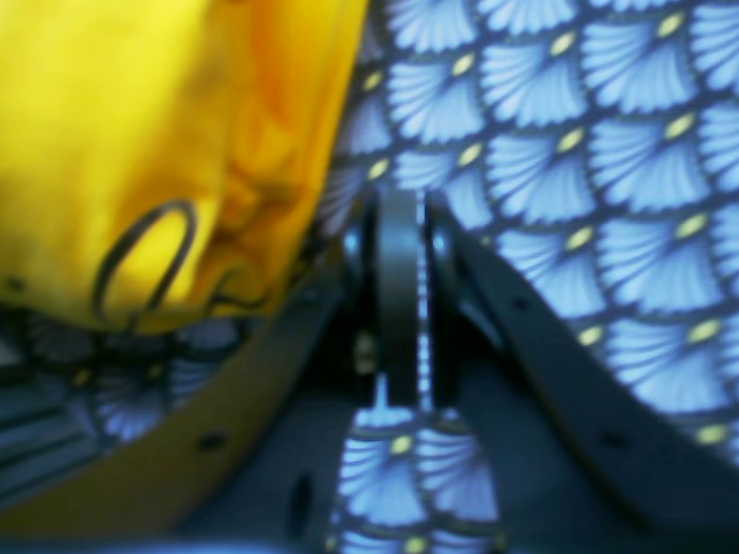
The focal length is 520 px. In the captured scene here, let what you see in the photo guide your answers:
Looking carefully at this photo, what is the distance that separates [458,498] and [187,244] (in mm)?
98

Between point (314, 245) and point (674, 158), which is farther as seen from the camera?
point (314, 245)

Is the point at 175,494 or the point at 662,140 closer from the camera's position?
the point at 175,494

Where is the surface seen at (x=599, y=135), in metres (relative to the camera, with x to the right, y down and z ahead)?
(0.061, -0.038, 0.132)

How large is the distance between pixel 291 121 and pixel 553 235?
0.257ft

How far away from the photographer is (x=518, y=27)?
13.8 centimetres

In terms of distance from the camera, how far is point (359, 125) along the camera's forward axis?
15.3cm

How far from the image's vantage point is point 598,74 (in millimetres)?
132

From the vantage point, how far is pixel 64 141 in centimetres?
12.1

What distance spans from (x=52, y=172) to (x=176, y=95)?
33mm

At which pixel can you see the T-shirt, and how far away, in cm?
[66, 109], 12.0 cm

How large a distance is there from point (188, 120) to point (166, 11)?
23 mm

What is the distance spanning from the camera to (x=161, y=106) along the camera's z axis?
120 mm

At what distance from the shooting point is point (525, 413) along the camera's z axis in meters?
0.069

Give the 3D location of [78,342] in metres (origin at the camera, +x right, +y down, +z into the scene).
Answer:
(-0.098, 0.022, 0.187)

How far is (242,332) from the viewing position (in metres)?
0.166

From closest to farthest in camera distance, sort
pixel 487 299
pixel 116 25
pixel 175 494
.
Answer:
pixel 175 494 → pixel 487 299 → pixel 116 25

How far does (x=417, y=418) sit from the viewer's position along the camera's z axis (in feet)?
0.482
